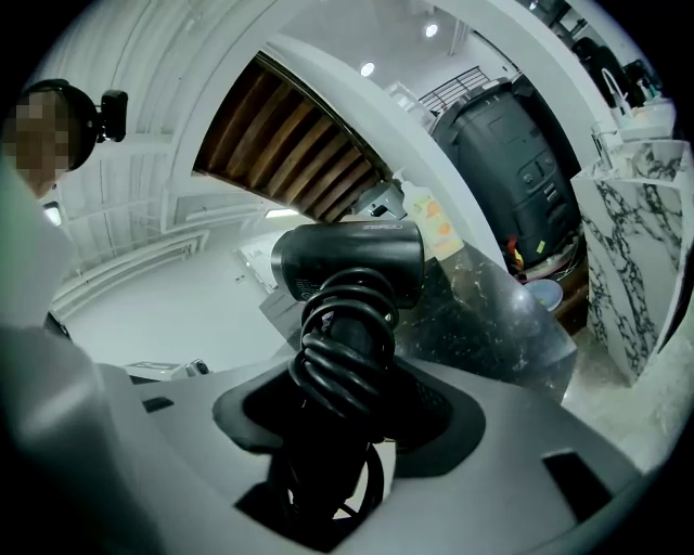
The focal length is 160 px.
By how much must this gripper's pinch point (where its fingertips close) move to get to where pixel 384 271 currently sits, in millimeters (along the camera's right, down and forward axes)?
(33, -56, 6)

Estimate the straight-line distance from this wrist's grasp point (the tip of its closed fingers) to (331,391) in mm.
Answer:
34

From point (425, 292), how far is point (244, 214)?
9.968ft

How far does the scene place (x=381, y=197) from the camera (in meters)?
1.456

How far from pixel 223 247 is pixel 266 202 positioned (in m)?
1.156

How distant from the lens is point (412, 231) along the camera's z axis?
0.110 metres

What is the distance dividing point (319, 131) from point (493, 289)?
2.059 metres

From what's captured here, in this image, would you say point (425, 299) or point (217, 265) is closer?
point (425, 299)

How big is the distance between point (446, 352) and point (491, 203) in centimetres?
92.5

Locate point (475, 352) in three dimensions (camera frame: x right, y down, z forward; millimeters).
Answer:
(174, 104, 174)

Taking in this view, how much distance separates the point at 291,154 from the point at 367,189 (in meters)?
1.198

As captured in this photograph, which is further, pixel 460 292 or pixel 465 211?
pixel 465 211

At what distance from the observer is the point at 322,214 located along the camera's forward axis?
102.00 inches

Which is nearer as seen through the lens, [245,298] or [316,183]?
[316,183]

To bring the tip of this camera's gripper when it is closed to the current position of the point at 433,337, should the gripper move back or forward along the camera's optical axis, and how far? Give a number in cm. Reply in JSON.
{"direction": "forward", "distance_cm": 14.8}

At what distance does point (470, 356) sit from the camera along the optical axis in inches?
6.95

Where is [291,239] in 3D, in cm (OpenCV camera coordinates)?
(-4.3, -2.9, 12.3)

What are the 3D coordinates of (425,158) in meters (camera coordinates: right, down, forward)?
(0.348, -0.515, 0.587)

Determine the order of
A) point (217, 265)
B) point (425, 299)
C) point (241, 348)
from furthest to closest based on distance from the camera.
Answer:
point (217, 265) > point (241, 348) > point (425, 299)

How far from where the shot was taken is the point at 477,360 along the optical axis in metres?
0.163

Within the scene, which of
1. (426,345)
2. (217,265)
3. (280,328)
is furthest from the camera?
(217,265)

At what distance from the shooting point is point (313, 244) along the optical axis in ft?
0.388

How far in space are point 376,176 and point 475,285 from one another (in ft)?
8.017

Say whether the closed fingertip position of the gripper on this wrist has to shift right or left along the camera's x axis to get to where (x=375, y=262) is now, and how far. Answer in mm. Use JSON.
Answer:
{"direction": "right", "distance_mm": 27}

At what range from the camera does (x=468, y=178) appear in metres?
0.696

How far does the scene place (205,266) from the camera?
2.128 meters

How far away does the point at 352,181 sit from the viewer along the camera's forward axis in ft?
7.084
